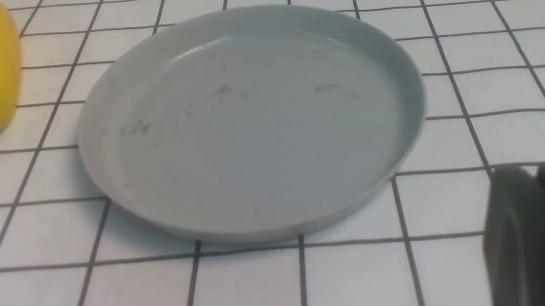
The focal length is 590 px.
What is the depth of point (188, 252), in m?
0.270
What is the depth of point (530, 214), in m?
0.088
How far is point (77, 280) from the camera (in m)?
0.263
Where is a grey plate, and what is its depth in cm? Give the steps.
Pixel: (249, 114)
Edges: (78, 123), (422, 123)
Size in the image = 422 - 78 = 344 px
Actual size ≈ 18.5 cm
Depth = focal length × actual size / size in the image = 590 × 18.5 / 344 = 31.7 cm
